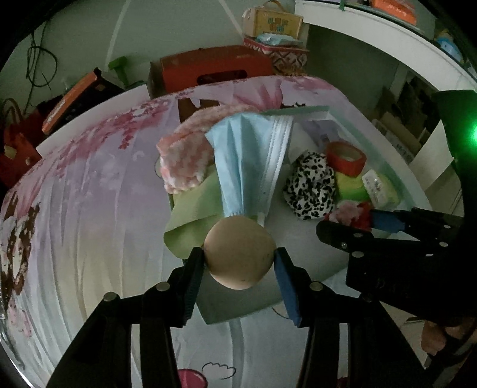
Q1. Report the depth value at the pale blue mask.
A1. 13.2 cm.

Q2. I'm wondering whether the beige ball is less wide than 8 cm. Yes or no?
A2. Yes.

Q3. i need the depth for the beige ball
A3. 11.1 cm.

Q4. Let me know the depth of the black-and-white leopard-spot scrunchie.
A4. 17.9 cm.

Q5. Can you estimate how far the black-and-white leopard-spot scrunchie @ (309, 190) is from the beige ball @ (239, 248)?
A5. 10.8 cm.

